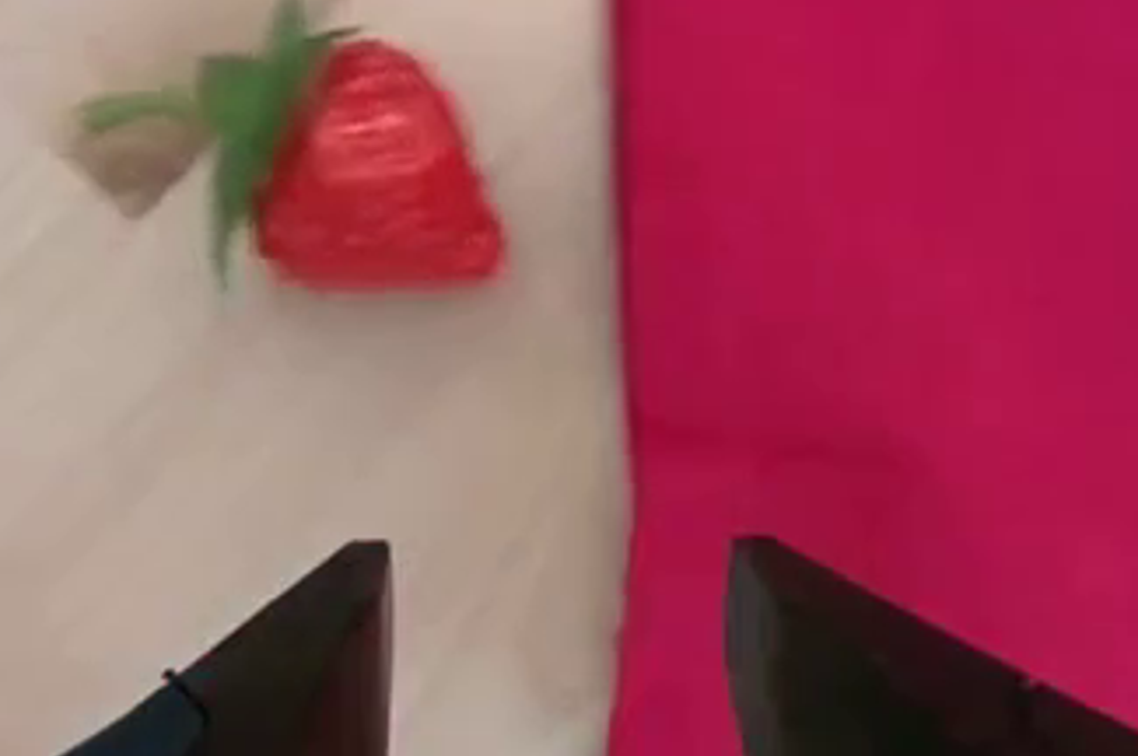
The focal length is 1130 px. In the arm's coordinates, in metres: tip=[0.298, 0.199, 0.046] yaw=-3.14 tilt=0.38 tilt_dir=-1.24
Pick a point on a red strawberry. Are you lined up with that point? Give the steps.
Red strawberry: at (358, 173)
Spot straight below the gripper: (567, 525)
Error right in the image ≈ -0.024 m
Error up in the image ≈ 0.044 m
Image right, in the arm's axes = (cos(yaw), sin(yaw)) = (cos(-3.14), sin(-3.14)) = (-1.000, -0.002)
Image up, in the arm's axes = (-sin(yaw), cos(yaw)) = (0.002, -1.000)
Move = error right * image right + error up * image up = -0.024 * (-1.000, -0.002) + 0.044 * (0.002, -1.000) = (0.024, -0.044) m
New position = tip + move = (0.298, 0.199) + (0.024, -0.044) = (0.322, 0.155) m
Length of the move = sqrt(0.024^2 + (-0.044)^2) = 0.050 m
Lined up (within 0.02 m)? 0.050 >= 0.02, so no
